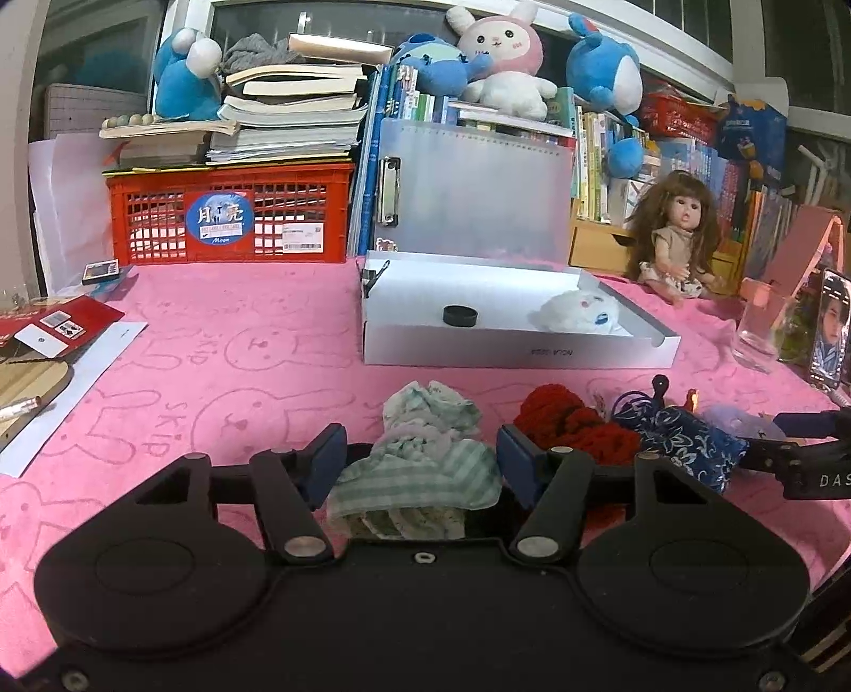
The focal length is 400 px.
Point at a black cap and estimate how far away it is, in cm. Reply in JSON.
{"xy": [459, 315], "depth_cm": 37.8}
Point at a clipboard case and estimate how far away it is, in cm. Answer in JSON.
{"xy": [468, 197], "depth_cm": 56.1}
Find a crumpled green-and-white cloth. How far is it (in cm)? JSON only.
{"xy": [426, 453], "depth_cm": 14.4}
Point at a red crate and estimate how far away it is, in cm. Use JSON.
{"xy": [229, 213], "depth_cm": 49.2}
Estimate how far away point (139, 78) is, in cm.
44.4
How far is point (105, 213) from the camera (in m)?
0.422
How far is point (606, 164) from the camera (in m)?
0.647
